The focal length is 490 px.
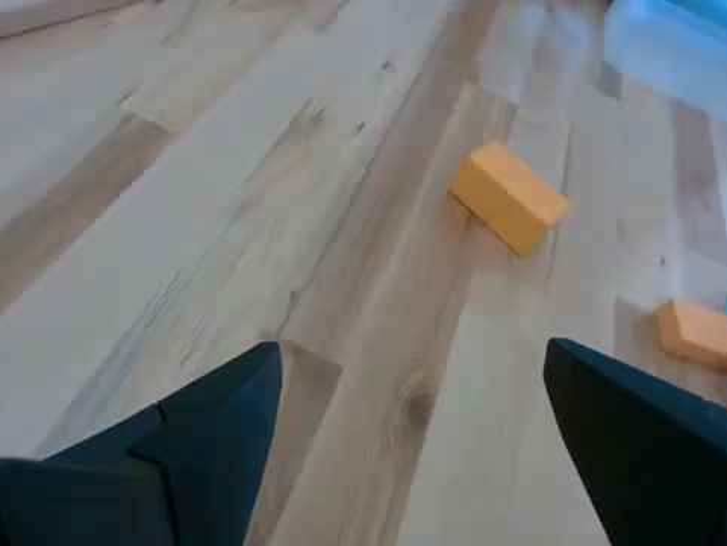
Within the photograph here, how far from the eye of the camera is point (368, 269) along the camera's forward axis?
0.251 metres

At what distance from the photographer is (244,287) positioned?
8.90 inches

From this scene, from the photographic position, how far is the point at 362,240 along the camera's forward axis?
260mm

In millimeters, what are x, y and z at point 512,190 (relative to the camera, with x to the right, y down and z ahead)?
(82, -46, 271)

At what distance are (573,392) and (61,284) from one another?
20.1cm

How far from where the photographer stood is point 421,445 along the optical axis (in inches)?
8.15

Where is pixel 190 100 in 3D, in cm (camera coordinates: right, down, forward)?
(-10.0, -9.9, 28.4)

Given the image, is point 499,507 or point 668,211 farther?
point 668,211

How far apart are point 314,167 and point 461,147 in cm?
10.7

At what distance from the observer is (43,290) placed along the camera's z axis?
0.201m

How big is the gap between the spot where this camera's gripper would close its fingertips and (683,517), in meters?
0.056

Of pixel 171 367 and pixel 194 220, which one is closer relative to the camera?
pixel 171 367

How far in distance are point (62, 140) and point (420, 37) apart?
275 millimetres

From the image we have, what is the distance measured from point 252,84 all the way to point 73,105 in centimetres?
10.1

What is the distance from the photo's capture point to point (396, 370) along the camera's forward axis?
0.732 feet

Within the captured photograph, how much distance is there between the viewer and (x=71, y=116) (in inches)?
10.03

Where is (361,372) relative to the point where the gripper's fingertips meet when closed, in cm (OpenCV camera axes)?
(-1.2, 2.4, 10.9)

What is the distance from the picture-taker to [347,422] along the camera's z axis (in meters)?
0.204

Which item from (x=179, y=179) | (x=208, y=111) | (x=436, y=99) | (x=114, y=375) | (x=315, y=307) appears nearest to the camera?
(x=114, y=375)

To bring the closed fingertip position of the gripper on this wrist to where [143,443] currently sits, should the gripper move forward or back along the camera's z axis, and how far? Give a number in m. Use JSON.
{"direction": "back", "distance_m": 0.047}

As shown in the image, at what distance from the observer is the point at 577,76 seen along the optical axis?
0.429 metres

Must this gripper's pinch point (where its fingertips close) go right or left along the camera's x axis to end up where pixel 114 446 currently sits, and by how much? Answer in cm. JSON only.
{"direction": "left", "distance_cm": 4.2}

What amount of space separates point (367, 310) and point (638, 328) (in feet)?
0.531

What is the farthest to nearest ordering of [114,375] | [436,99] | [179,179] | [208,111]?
1. [436,99]
2. [208,111]
3. [179,179]
4. [114,375]

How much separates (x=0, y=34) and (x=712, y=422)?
35.6 centimetres

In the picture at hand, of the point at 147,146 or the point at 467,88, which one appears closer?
the point at 147,146

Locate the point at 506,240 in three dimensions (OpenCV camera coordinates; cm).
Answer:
(8.3, -1.9, 28.5)
